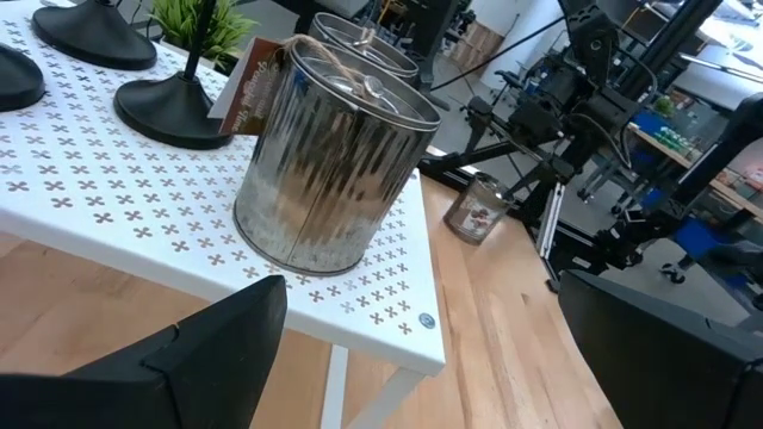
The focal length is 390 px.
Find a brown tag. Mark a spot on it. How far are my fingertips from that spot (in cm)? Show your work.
Where the fingertips would meet: at (420, 286), depth ~ 11.0 cm
Brown tag: at (244, 120), depth ~ 19.1 cm
Ahead = object depth - fingertip depth = 19.1 - 11.0 = 8.1 cm
Right of the fingertips ~ -8.0 cm
Down from the fingertips ~ -6.8 cm
Straight-line distance = sqrt(ahead**2 + right**2 + down**2) = sqrt(8.1**2 + (-8.0)**2 + (-6.8)**2) = 13.3 cm
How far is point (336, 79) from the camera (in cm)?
17.0
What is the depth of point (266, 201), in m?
0.177
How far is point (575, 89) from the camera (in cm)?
55.5
